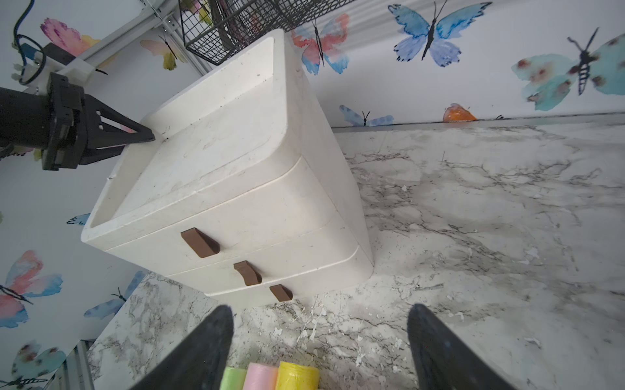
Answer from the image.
Q1. What's the depth to the point at 327,90?
A1. 542mm

Q2. Camera-to-point at 258,242 range?
A2. 236mm

Q3. What is the distance between the camera and the point at 242,305?
A3. 380mm

Q4. What's the distance to the point at 509,304 from the camera position?
A4. 243mm

Q5. am i right that the point at 294,372 is further from camera than the point at 79,247
A5. no

